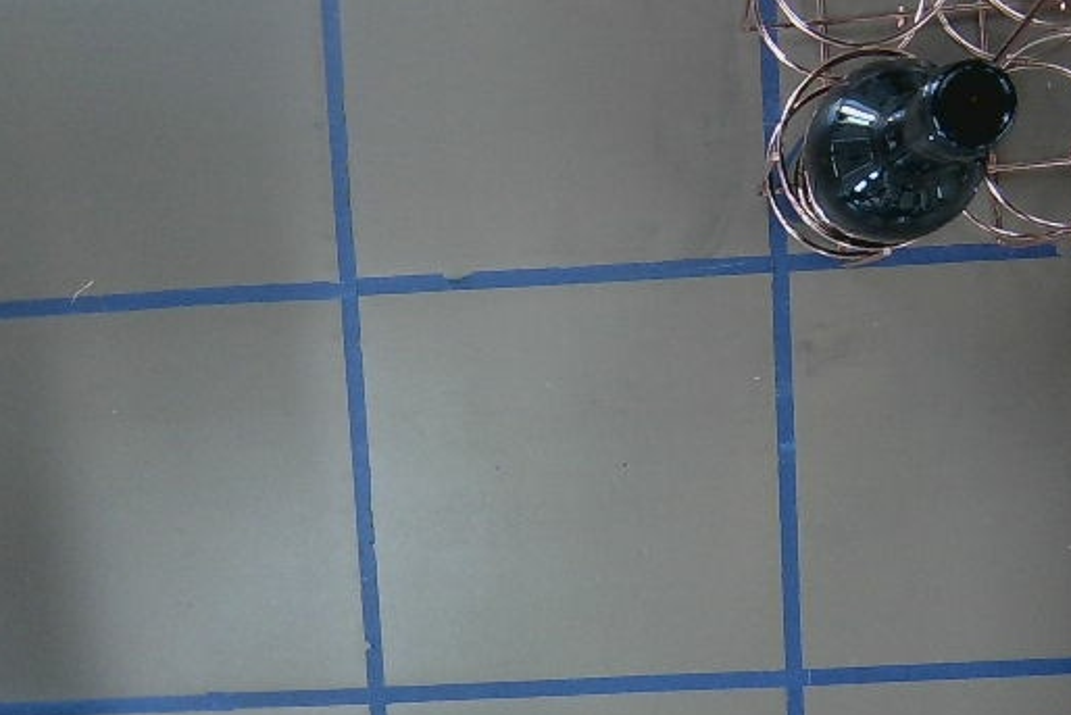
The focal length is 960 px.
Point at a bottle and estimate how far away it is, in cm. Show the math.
Pixel: (863, 138)
Edge pixels: (824, 101), (980, 181)
Size in pixels = sqrt((980 - 824)^2 + (181 - 101)^2) = 175 px
Real size: about 6.9 cm
Distance = focal length * real size / size in pixels = 960 * 6.9 / 175 = 37.9 cm
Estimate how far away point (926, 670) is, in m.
0.558
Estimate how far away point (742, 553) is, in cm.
55.6
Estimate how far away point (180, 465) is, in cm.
55.9
